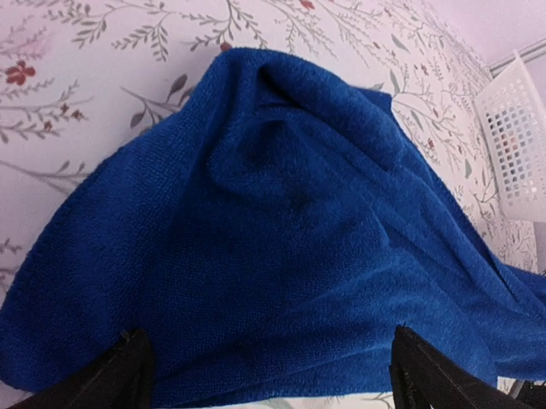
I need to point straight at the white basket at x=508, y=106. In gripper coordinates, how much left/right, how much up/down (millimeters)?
Right by 329 mm, then up by 78 mm.
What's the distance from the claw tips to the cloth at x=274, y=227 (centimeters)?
About 5.2 cm.
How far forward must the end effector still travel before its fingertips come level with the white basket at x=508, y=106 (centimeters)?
About 26.1 cm.
